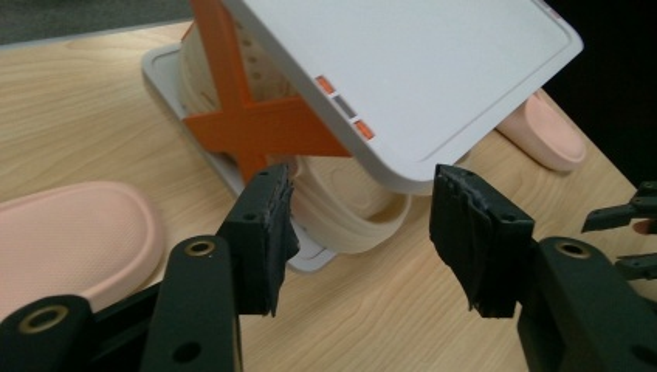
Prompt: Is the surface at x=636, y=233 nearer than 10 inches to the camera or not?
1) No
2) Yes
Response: 1) No

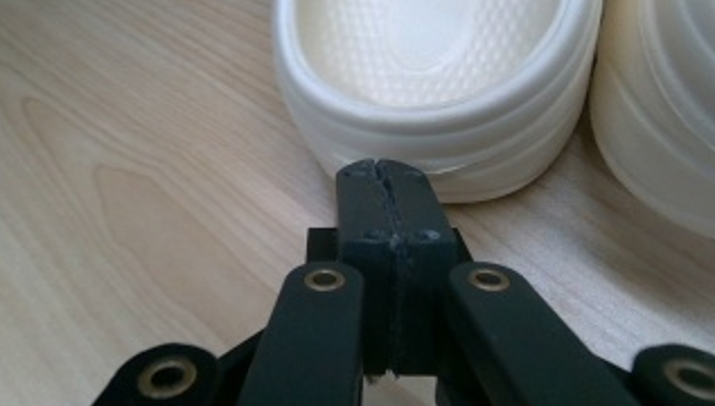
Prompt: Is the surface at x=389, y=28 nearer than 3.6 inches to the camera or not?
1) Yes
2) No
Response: 2) No

